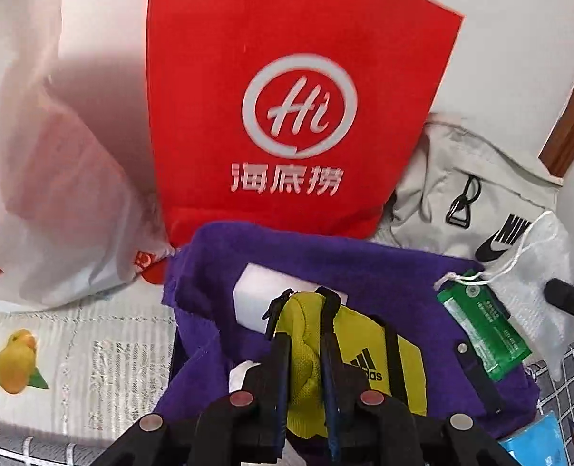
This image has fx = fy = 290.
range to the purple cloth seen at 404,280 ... 0.302 meters
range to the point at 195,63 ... 0.167 meters
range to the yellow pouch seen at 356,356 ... 0.134 meters
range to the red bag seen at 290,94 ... 0.194 meters
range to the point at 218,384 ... 0.175 meters
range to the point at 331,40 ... 0.167 meters
